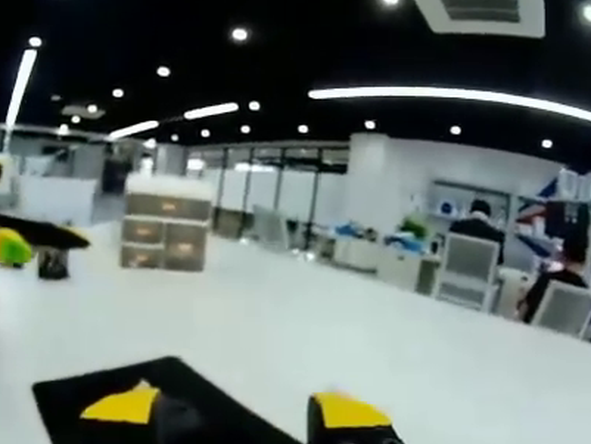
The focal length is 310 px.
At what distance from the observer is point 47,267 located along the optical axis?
0.433 metres

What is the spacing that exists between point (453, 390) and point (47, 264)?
64.3 centimetres

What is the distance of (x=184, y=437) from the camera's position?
175 mm

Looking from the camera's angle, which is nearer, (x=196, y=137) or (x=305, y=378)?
(x=305, y=378)

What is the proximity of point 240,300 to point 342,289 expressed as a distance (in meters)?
0.171

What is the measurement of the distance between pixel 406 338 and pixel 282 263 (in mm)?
328

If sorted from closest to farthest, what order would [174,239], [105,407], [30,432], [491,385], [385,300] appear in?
[105,407] → [30,432] → [491,385] → [385,300] → [174,239]

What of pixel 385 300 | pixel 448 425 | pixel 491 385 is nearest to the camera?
pixel 448 425

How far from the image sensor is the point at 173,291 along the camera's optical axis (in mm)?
441

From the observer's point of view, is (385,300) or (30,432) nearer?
(30,432)

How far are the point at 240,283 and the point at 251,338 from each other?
173mm

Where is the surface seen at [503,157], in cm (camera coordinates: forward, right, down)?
(363.7, 296.4, -96.1)

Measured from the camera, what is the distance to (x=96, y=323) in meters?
0.314

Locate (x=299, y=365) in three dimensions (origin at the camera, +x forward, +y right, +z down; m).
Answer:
(0.288, 0.008, 0.141)

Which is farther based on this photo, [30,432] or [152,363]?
[152,363]

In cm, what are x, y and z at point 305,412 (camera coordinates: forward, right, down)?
(22.0, 1.4, 15.2)

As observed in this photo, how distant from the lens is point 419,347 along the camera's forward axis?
32.8 centimetres

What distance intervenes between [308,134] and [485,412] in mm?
4886

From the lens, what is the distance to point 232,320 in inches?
14.57

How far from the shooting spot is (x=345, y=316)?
0.403 metres

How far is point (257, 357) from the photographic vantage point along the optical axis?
0.294m

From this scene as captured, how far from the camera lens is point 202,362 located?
0.275m

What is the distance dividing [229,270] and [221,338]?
239mm
